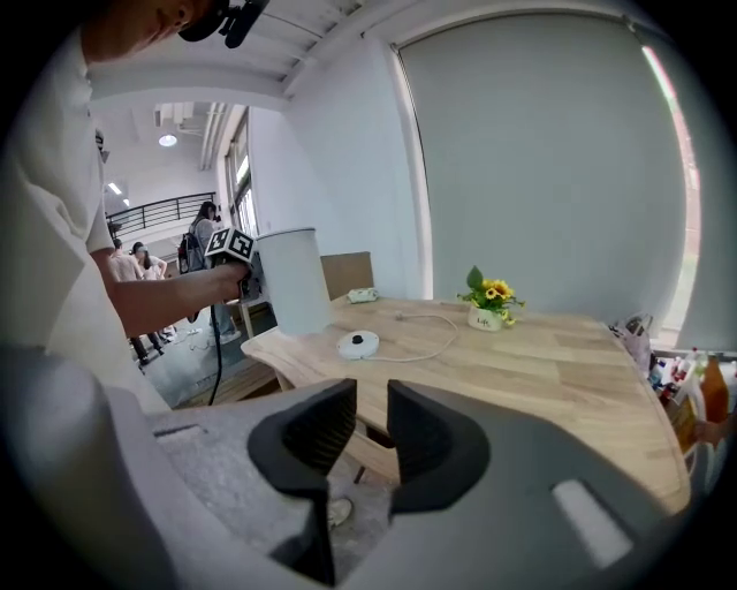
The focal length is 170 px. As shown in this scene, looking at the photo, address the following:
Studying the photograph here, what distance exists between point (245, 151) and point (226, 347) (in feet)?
13.80

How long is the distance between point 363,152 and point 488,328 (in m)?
1.19

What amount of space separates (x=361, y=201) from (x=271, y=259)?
3.117 feet

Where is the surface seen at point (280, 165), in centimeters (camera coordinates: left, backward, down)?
(98.7, -153.5, -141.1)

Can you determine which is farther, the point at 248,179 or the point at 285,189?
the point at 248,179

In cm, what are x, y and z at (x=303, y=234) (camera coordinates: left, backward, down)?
(12.9, -31.6, -11.5)

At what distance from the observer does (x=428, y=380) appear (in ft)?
1.27

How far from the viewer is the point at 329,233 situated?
4.444 feet

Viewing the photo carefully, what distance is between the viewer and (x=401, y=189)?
862 millimetres

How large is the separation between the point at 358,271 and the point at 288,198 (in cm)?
118.6

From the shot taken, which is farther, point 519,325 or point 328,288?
point 328,288

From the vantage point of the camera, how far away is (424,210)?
3.102 ft

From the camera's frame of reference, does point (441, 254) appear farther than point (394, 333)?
Yes

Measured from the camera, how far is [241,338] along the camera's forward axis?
174.5 centimetres

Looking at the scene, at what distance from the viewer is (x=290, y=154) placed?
4.524 ft

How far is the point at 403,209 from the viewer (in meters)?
0.89

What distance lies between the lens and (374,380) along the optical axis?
415 millimetres
